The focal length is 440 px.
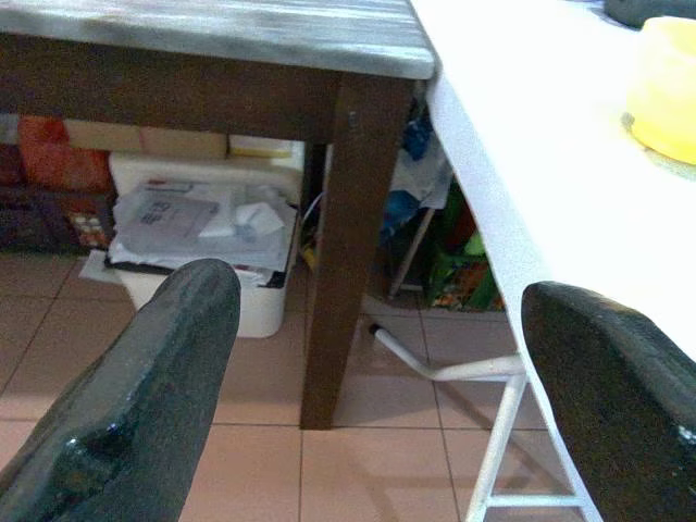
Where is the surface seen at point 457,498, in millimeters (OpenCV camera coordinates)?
(187, 419, 778)

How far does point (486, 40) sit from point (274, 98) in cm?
18.3

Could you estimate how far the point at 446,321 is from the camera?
3.375 ft

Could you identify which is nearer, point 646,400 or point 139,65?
point 646,400

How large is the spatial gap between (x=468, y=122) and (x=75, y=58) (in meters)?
0.287

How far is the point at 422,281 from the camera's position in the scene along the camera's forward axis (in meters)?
1.019

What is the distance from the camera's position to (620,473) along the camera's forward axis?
0.069m

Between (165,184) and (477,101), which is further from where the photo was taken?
(165,184)

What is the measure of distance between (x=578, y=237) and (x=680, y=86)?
0.104 meters

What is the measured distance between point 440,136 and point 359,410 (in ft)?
2.187

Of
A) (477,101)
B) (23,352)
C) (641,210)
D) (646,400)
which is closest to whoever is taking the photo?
(646,400)

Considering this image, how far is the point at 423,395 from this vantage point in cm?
89.8

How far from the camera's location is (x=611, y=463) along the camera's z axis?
7.1 centimetres

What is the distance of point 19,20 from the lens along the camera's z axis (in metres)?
0.287

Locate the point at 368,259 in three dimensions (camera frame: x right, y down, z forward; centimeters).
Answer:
(1.8, -0.2, 49.4)

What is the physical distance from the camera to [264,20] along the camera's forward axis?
332mm

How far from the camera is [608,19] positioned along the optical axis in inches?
18.97

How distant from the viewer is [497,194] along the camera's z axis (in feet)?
0.735

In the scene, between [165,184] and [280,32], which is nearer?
[280,32]

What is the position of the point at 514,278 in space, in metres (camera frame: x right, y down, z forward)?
(0.075, 0.008, 0.202)

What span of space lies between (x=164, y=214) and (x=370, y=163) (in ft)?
1.774

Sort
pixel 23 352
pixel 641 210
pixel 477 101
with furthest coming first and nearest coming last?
1. pixel 23 352
2. pixel 477 101
3. pixel 641 210

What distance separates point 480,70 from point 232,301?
297 millimetres
